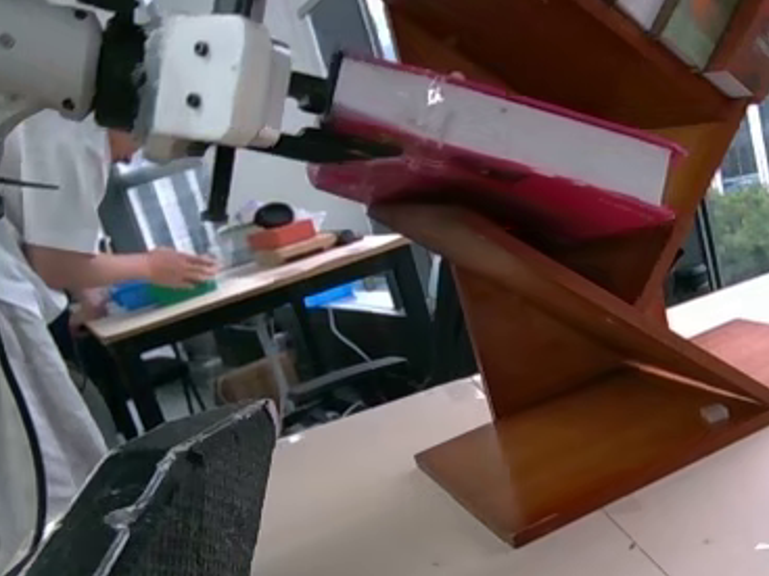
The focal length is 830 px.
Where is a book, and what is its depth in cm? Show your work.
Location: (558, 174)
Endpoints: (325, 121), (661, 196)
Apparent size = √((661 - 325)² + (196 - 121)²) = 344 px
Physical size ≈ 15.8 cm
Distance = focal length × physical size / apparent size = 830 × 15.8 / 344 = 38.1 cm
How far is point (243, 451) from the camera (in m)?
0.090
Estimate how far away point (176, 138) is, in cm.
33.1
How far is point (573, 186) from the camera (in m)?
0.379
